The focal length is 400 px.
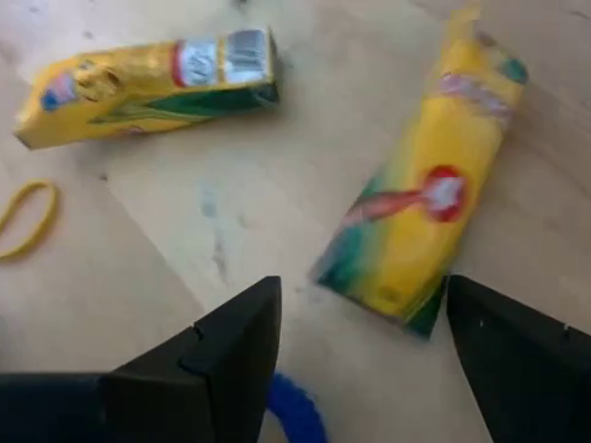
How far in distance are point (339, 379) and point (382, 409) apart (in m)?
0.01

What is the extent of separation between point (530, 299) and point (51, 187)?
179 millimetres

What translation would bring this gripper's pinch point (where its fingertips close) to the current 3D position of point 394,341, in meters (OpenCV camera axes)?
(0.010, 0.016, 0.006)

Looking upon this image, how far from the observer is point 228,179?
149mm

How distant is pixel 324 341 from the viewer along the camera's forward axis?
0.12 m

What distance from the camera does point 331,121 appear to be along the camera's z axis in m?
0.15

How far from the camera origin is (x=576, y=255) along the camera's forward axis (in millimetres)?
110

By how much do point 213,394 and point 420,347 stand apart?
7.0 cm

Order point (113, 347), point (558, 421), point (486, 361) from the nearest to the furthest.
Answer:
point (558, 421) < point (486, 361) < point (113, 347)

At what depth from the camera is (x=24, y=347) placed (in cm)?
14.3

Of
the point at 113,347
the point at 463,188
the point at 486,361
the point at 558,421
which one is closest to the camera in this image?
the point at 558,421

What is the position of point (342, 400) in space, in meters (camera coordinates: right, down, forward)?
(0.013, 0.051, 0.111)

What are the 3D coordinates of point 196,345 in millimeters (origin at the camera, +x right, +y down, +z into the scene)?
(-17, 21, 68)

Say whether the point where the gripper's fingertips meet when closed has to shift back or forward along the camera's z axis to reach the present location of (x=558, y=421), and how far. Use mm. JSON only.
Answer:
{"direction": "back", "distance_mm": 48}

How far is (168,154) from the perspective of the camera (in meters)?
0.16

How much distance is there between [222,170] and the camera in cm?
15.1

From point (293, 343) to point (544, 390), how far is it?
7.2 centimetres

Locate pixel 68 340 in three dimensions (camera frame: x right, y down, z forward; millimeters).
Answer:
(-77, 40, 140)

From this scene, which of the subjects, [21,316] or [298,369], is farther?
[21,316]

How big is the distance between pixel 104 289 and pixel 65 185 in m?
0.05

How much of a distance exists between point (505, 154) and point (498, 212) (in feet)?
0.07

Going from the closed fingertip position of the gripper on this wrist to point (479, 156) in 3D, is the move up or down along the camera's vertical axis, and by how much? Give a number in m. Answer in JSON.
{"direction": "up", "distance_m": 0.037}

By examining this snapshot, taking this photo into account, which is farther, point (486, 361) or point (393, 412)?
point (393, 412)

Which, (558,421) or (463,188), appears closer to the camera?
(558,421)

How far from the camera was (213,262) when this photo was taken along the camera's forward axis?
0.452ft

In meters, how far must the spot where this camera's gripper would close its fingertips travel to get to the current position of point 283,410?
0.04

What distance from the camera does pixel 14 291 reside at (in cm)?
15.3
